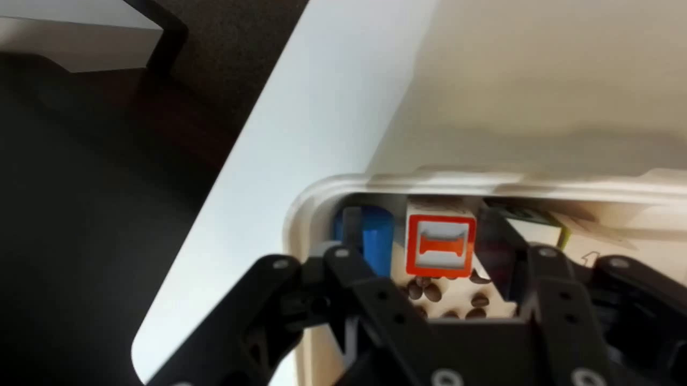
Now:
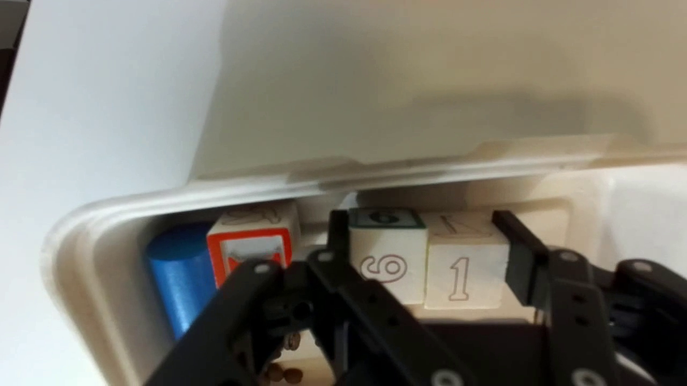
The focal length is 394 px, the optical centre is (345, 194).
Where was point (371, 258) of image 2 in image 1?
hidden
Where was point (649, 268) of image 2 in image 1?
on the gripper
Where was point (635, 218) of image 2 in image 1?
out of view
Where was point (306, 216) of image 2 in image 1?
hidden
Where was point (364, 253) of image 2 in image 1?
hidden
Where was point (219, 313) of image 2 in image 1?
on the gripper
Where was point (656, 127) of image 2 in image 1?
out of view
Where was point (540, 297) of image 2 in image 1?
on the gripper
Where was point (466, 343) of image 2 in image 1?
on the gripper
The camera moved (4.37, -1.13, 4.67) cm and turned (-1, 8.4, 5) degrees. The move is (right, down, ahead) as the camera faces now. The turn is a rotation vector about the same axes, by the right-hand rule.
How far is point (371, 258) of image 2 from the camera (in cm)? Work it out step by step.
Match in image 1: hidden, so can't triangulate
Estimated depth ~ 14.5 cm
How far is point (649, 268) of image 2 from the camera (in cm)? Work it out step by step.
Match in image 1: it moves with the camera, so can't triangulate
Estimated depth ~ 11.4 cm
